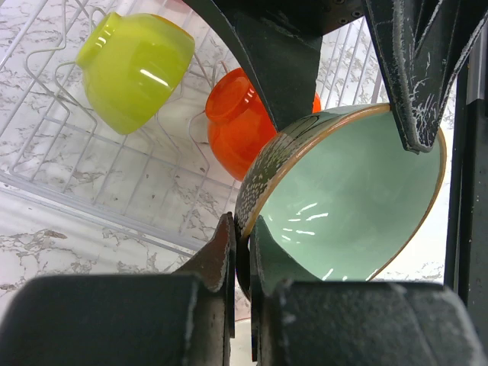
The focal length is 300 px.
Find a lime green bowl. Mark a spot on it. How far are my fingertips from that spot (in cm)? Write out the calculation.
Where the fingertips would meet: pixel (245, 221), depth ≈ 14.9 cm
Lime green bowl: pixel (134, 59), depth ≈ 23.1 cm
Ahead = object depth − fingertip depth = 23.1 − 14.9 = 8.2 cm
Right of the fingertips ≈ -8.7 cm
Down from the fingertips ≈ -11.6 cm
Distance = √(ahead² + right² + down²) = √(8.2² + (-8.7)² + (-11.6)²) = 16.7 cm
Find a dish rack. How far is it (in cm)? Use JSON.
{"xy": [153, 184], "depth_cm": 31.8}
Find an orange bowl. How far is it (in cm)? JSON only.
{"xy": [241, 127], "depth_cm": 23.8}
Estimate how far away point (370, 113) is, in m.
0.11
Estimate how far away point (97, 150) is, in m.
0.32
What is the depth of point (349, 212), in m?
0.18
